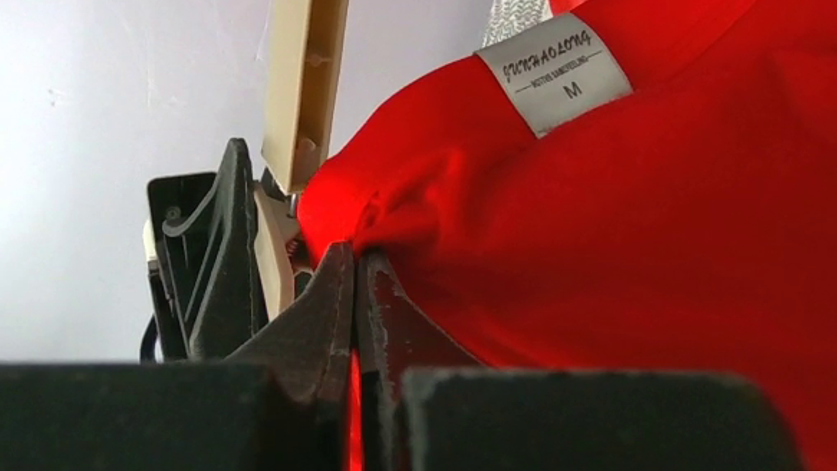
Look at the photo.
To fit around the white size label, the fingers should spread 32 millimetres.
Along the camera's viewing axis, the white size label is 172 millimetres out.
